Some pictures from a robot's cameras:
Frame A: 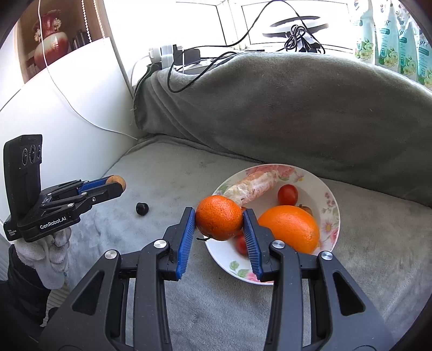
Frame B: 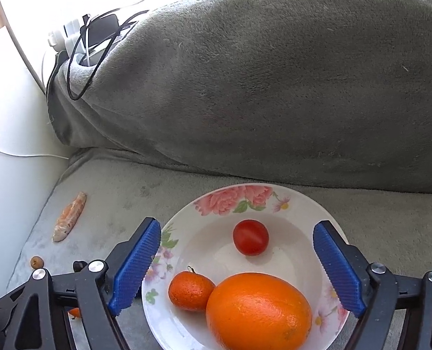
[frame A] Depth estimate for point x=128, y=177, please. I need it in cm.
around 38.3 cm
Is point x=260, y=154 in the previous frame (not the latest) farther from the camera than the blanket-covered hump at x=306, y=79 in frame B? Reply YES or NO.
YES
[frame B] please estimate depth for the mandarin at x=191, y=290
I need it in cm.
around 15.4 cm
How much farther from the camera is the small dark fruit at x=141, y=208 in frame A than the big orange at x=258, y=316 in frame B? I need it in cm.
17.2 cm
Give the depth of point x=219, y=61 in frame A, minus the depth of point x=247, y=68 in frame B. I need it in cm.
8.8 cm
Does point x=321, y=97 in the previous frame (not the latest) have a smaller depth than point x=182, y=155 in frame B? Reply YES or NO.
YES
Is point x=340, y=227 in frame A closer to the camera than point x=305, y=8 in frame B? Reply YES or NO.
NO
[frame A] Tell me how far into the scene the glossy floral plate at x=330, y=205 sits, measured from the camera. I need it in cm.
around 18.0 cm
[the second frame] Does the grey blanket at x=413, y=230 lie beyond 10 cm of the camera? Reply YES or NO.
YES
